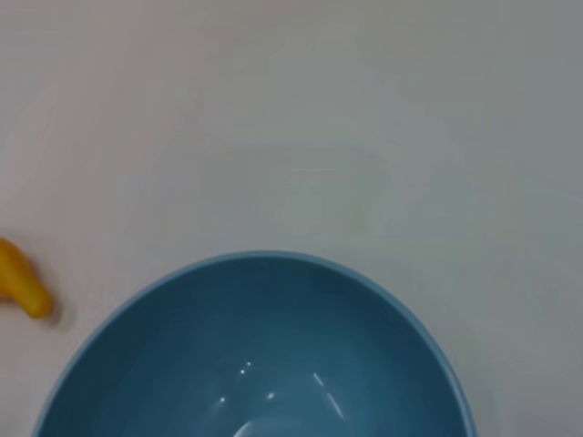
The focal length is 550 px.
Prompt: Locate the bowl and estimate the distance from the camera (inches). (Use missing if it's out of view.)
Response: (256, 356), 10.1 inches

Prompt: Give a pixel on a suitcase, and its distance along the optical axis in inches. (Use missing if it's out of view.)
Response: missing

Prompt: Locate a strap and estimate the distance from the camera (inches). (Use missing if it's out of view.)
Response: missing

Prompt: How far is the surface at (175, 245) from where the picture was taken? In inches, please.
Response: 12.7 inches

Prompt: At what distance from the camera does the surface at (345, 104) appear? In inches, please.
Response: 14.0 inches

